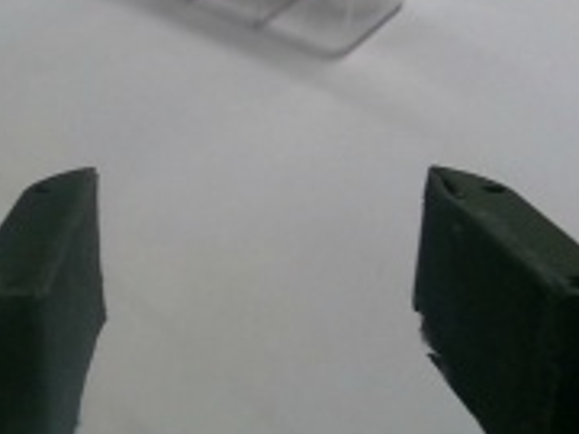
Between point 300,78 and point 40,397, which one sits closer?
point 40,397

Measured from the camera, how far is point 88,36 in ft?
1.000

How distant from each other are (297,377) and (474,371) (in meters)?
0.107

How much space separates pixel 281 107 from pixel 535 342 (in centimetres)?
20.3

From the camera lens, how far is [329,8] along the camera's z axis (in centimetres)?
28.3

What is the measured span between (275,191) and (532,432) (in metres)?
0.166

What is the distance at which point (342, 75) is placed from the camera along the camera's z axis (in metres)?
0.287

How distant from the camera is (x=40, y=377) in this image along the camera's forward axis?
73 millimetres

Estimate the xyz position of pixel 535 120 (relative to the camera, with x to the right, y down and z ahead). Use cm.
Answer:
(9.0, -3.6, 27.1)

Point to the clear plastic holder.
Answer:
(275,4)

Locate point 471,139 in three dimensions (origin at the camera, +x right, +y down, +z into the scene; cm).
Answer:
(6.5, -2.8, 26.3)

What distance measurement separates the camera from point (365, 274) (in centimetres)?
21.9

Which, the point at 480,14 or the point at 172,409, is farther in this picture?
the point at 480,14

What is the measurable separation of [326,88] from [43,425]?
22.4 centimetres

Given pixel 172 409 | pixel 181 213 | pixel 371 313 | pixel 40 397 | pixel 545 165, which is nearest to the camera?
pixel 40 397

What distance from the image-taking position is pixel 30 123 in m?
0.262

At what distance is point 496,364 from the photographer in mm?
88

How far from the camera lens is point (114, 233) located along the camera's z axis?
0.226 m
